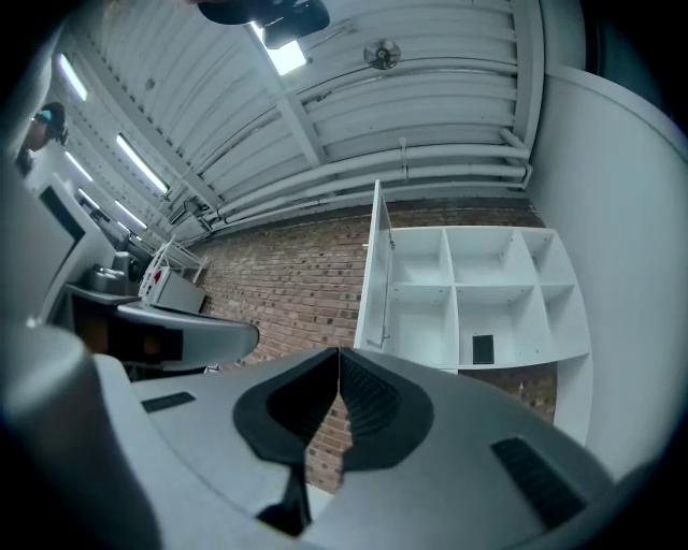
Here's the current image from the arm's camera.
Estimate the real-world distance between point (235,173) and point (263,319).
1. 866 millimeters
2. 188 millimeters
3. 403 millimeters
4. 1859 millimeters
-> 4
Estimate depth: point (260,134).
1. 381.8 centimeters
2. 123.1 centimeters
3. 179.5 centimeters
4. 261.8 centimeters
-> 2
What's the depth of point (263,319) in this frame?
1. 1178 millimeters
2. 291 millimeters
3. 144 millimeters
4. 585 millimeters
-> 1
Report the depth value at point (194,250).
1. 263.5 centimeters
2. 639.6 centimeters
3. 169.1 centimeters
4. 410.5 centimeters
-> 1
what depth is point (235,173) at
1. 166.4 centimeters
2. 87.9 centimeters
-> 1
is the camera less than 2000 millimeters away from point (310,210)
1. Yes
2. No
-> 1
